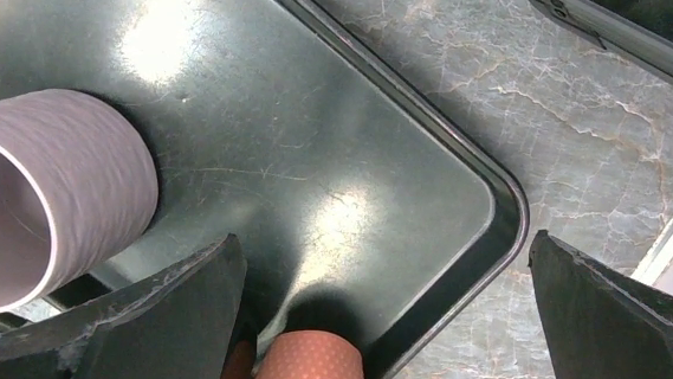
Query: Should the hand be moved left or right to match up with the black tray near (116,2)?
Result: Confirmed: left.
Query: In the direction the gripper is pointing, how far off is the black tray near (116,2)?
Result: About 174 mm along the axis.
